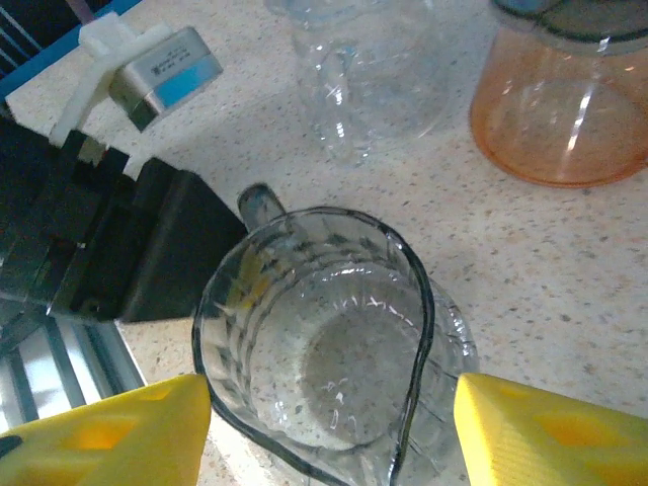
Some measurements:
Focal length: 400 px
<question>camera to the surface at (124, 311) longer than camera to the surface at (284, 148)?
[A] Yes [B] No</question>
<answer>[B] No</answer>
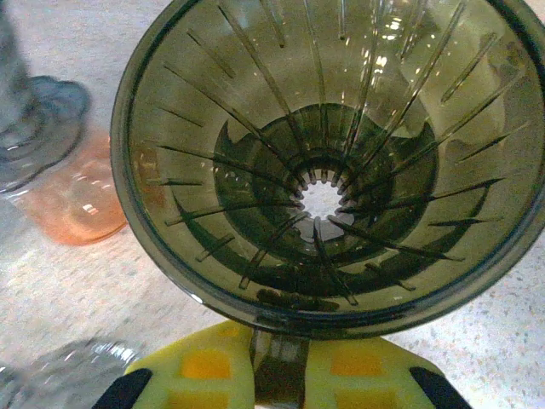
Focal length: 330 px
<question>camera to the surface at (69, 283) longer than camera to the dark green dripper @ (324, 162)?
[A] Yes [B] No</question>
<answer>[A] Yes</answer>
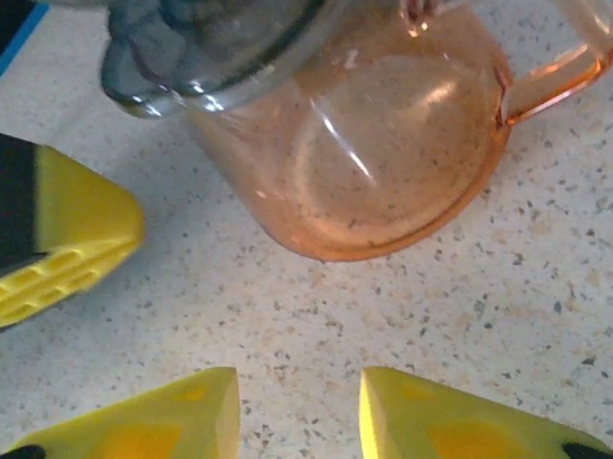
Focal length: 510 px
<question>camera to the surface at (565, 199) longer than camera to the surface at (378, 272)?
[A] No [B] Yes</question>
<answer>[A] No</answer>
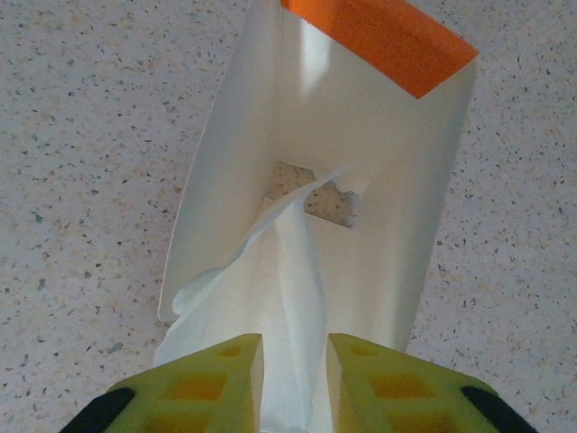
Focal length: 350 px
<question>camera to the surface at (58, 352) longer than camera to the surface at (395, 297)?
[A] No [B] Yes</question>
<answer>[A] No</answer>
